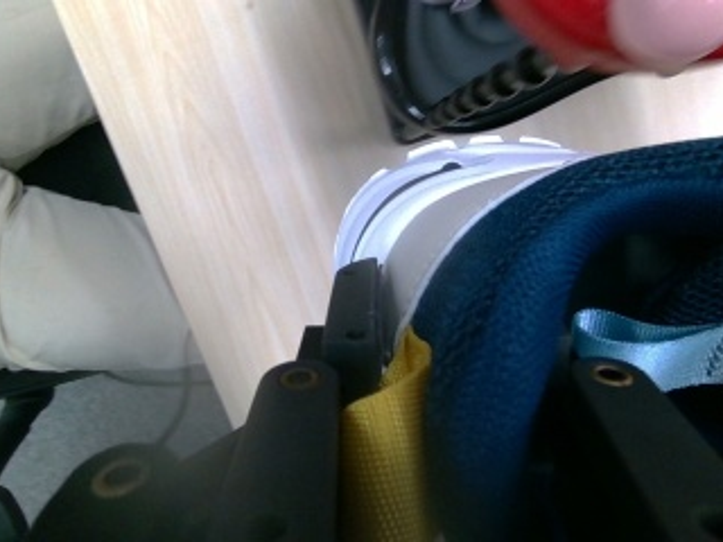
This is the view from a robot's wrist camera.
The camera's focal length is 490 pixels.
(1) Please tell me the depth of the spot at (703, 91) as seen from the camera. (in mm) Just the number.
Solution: 462
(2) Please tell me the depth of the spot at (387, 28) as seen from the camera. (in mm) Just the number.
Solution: 330
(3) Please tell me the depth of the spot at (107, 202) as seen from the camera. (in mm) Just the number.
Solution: 605
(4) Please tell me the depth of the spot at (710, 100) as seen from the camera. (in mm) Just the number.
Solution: 464
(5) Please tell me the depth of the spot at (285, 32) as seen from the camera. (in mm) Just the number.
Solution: 423
